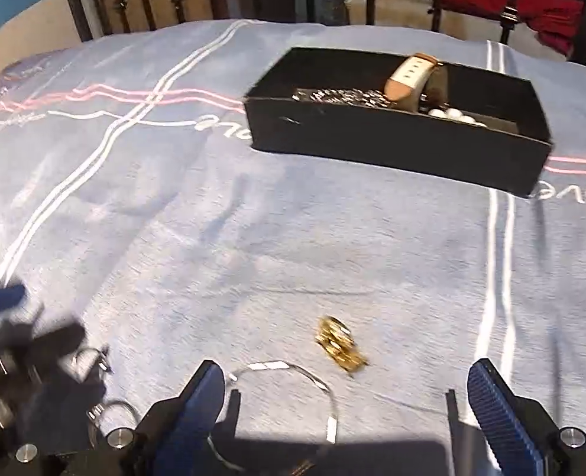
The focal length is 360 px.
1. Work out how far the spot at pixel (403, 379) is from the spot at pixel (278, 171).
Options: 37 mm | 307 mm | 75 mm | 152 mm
152 mm
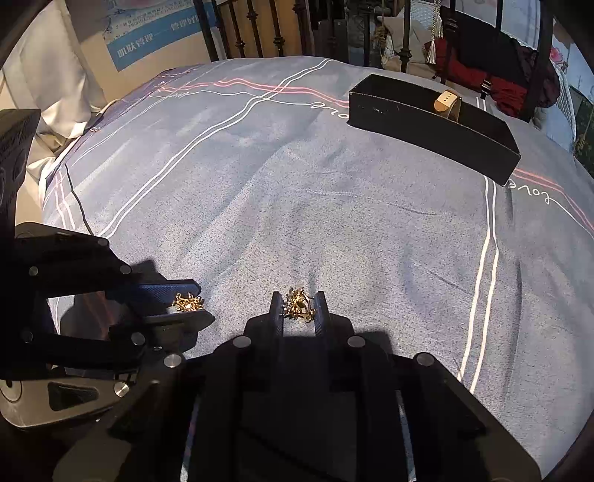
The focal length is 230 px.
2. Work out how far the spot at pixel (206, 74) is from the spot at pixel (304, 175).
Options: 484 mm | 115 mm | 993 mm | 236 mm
484 mm
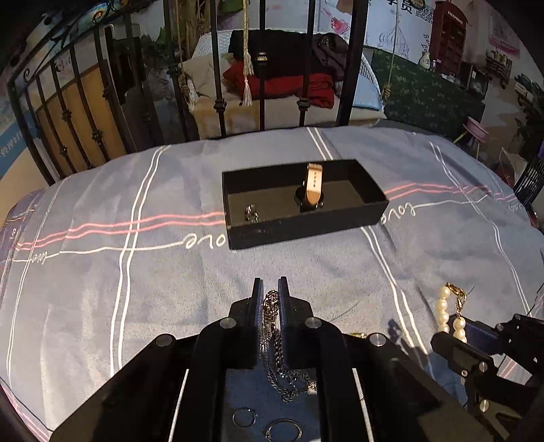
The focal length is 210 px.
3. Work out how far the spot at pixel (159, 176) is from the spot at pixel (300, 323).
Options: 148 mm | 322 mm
322 mm
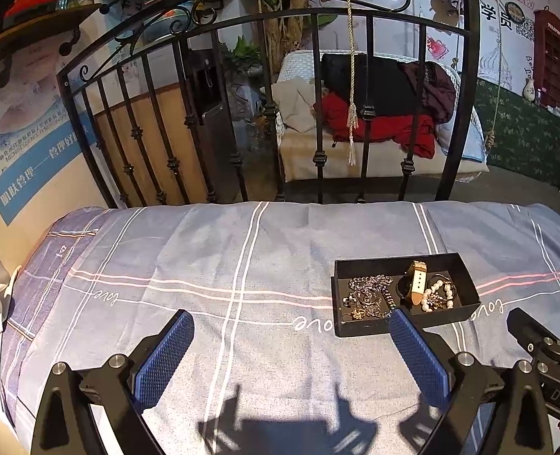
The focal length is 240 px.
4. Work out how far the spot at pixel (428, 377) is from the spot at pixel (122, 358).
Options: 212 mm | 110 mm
110 mm
